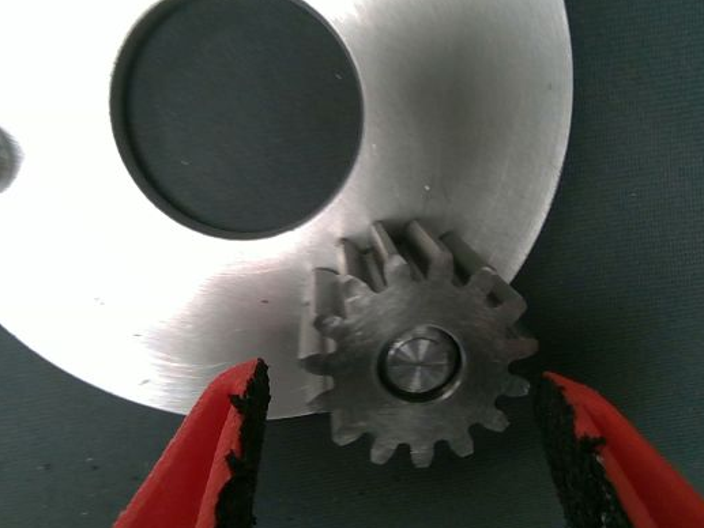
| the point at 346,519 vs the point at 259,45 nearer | the point at 259,45 |
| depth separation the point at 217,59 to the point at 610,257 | 0.021 m |
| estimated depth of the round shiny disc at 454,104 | 0.105 m |
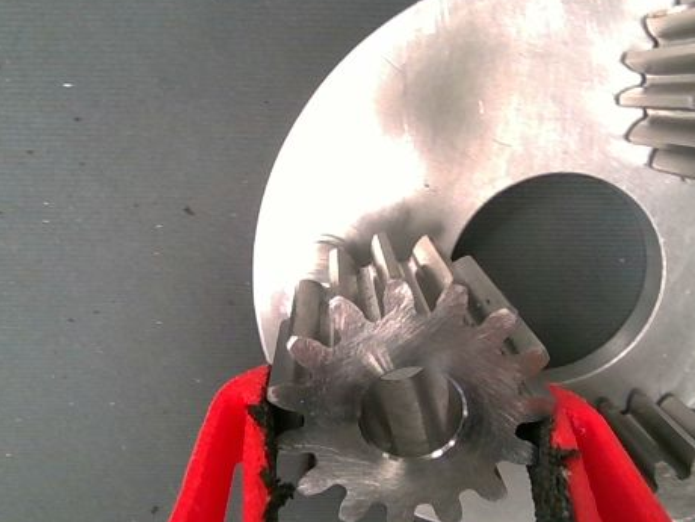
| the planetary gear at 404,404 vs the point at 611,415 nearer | the planetary gear at 404,404 |
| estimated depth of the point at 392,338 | 0.082 m |
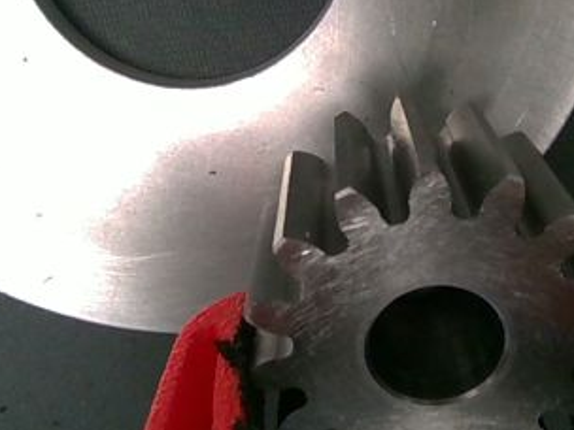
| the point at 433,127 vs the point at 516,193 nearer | the point at 516,193 |
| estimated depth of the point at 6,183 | 0.119 m |
